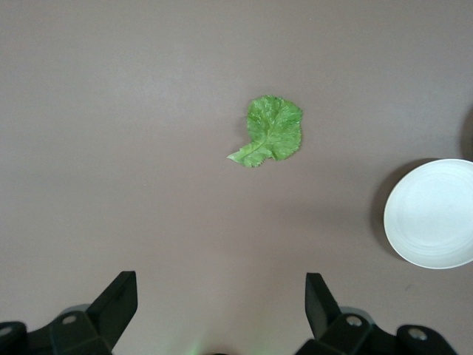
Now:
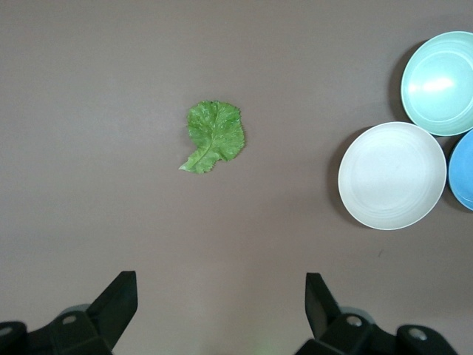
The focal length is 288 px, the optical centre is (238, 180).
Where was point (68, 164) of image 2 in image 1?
[120, 128]
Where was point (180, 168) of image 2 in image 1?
[229, 157]
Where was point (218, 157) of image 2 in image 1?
[269, 154]
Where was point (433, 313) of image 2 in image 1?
out of view
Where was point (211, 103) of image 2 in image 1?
[274, 99]
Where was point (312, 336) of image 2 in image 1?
on the gripper
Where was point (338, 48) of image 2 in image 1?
[422, 70]
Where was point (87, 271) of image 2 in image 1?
[116, 235]
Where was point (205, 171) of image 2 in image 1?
[252, 166]
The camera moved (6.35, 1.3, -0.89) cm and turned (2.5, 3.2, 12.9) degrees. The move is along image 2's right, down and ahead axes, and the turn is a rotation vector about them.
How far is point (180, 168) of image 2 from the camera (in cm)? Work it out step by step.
Match in image 1: (229, 157)
Lens distortion: small
With the camera's turn undone = (229, 157) rotated by (-2.5, -3.2, -12.9) degrees = (210, 174)
Shift in x = 210 − 180 = 30 px
Pixels from centre = 210 − 238 = -28 px
Depth = (focal length × move right − pixels from centre × move ahead) / shift = (288 × 6.35 − (-28) × (-0.89)) / 30 = (1828.8 − 24.92) / 30 = 1803.88 / 30 = 60.1 cm
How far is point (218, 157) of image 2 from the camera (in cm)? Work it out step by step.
Match in image 1: (269, 154)
Lens distortion: small
With the camera's turn undone = (269, 154) rotated by (-2.5, -3.2, -12.9) degrees = (248, 162)
Shift in x = 248 − 218 = 30 px
Pixels from centre = 248 − 238 = 10 px
Depth = (focal length × move right − pixels from centre × move ahead) / shift = (288 × 6.35 − 10 × (-0.89)) / 30 = (1828.8 − (-8.9)) / 30 = 1837.7 / 30 = 61.3 cm
